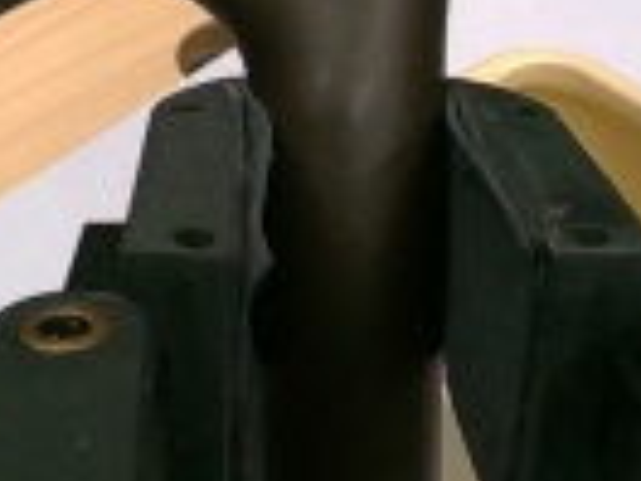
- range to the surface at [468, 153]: 9.5 cm
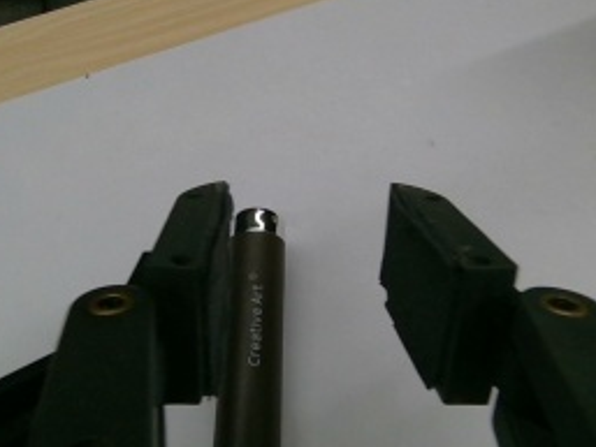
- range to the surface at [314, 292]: 17.3 cm
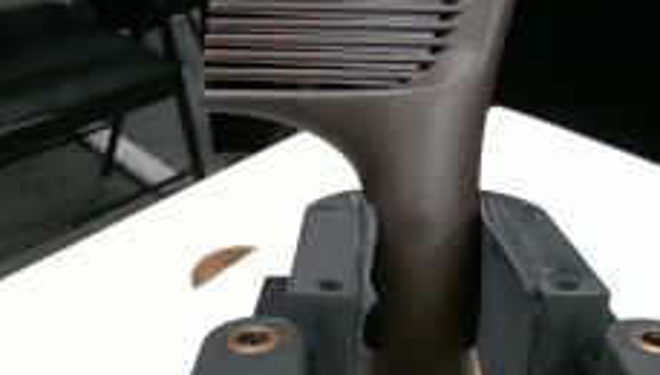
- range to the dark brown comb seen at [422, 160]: 9.8 cm
